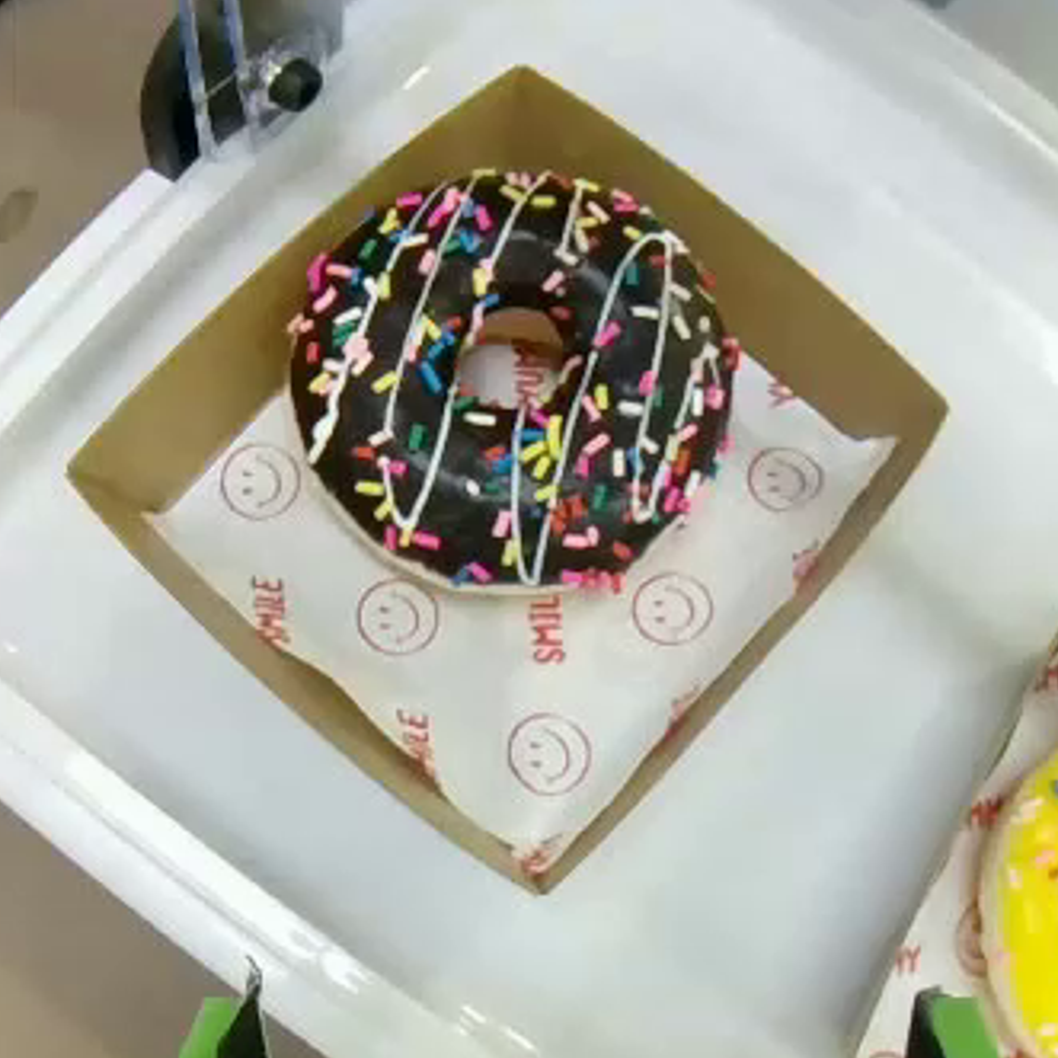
Ignore everything else; how wide is the chocolate donut at 551,487? A rough figure will do.
Answer:
4 inches
